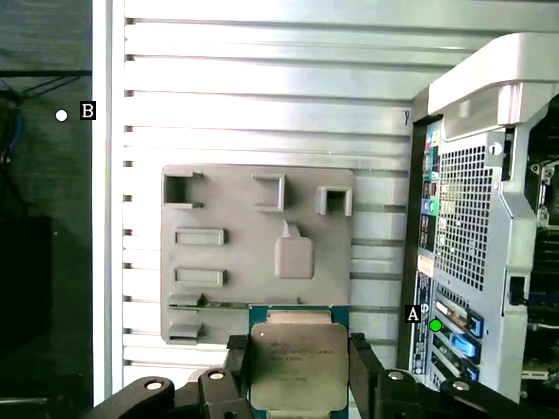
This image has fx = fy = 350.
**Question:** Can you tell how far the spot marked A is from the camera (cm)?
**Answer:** 37.5cm

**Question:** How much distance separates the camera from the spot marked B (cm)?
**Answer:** 123.8cm

